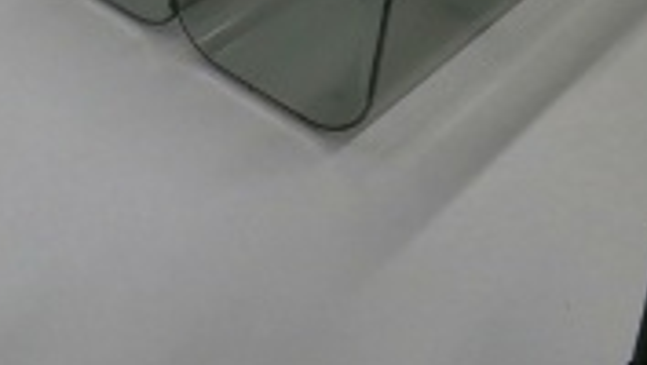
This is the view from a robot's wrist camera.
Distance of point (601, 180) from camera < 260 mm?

yes

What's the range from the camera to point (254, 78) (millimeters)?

about 199 mm

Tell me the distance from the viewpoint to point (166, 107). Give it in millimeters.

about 197 mm

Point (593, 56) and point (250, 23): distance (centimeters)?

about 9.2 cm

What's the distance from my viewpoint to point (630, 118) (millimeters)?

about 206 mm

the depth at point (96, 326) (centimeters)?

about 15.3 cm

